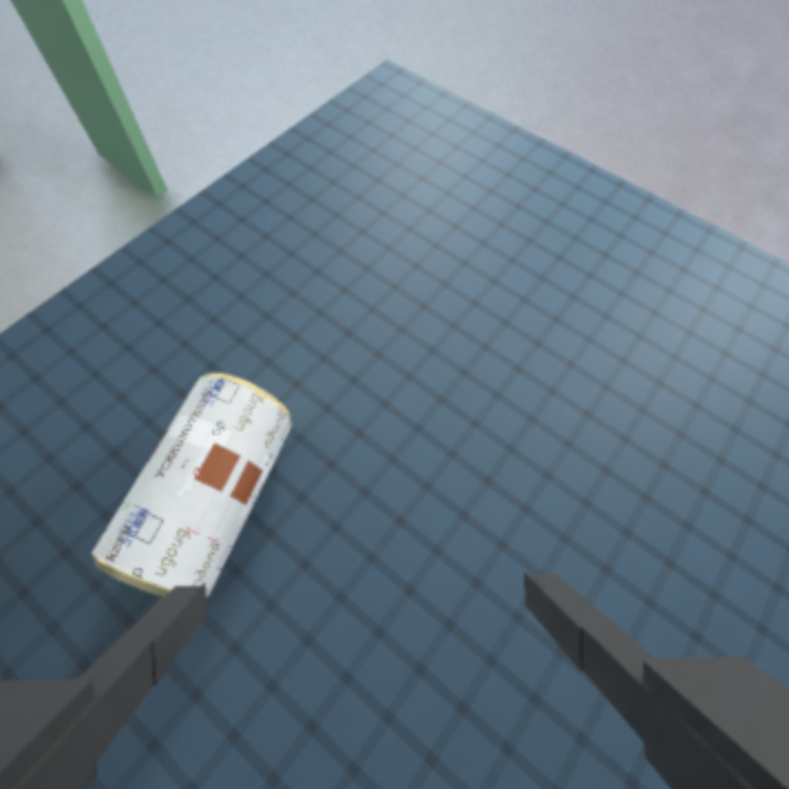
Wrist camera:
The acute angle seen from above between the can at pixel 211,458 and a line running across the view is 71 deg.
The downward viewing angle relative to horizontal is 63 deg.
